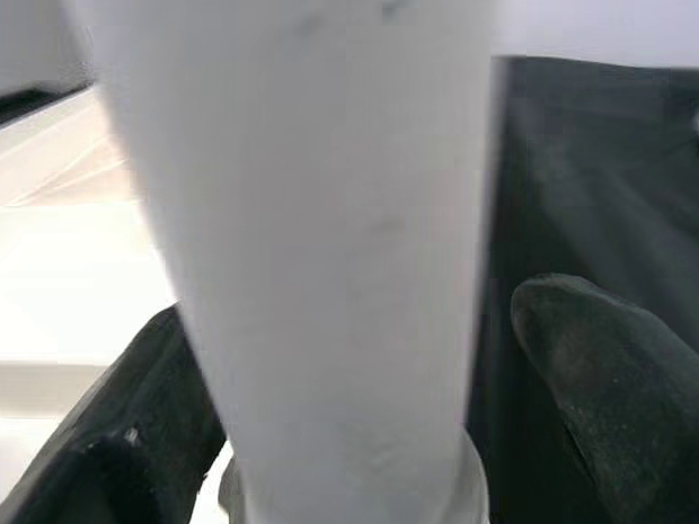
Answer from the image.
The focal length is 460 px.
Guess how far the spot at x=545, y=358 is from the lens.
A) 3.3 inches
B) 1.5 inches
A
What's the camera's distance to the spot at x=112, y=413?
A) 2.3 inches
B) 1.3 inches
A
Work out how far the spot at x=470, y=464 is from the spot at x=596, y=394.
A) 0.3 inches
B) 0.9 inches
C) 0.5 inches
B
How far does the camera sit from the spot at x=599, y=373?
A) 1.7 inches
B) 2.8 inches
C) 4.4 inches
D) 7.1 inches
B
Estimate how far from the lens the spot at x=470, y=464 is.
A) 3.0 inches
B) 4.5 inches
A
